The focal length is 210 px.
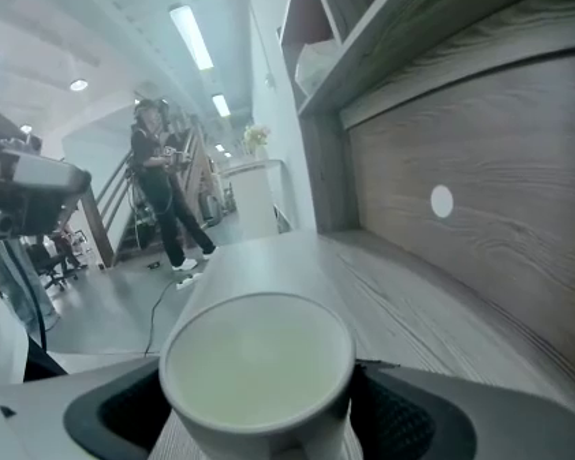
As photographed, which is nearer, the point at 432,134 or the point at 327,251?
the point at 432,134

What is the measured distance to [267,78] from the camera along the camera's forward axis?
1559 millimetres

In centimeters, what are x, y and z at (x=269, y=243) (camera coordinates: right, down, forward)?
(-5.2, 4.0, 60.9)

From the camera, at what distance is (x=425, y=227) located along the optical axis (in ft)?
1.149

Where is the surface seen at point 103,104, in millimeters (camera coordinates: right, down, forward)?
(-3056, -2336, 2502)

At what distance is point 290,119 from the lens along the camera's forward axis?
1.227 metres

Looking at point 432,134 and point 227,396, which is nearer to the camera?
point 227,396

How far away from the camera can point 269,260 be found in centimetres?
48.8

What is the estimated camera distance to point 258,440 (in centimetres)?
5.3

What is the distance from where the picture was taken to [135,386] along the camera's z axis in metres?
0.054

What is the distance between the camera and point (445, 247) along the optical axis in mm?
305

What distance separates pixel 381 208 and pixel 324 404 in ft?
1.609

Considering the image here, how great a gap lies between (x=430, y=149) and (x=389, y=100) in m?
0.125

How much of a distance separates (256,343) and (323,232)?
0.545m

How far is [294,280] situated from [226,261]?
9.09 inches

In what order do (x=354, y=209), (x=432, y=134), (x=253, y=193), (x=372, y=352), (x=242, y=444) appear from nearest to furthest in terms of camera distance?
(x=242, y=444)
(x=372, y=352)
(x=432, y=134)
(x=354, y=209)
(x=253, y=193)

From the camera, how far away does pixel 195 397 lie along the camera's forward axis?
0.062m
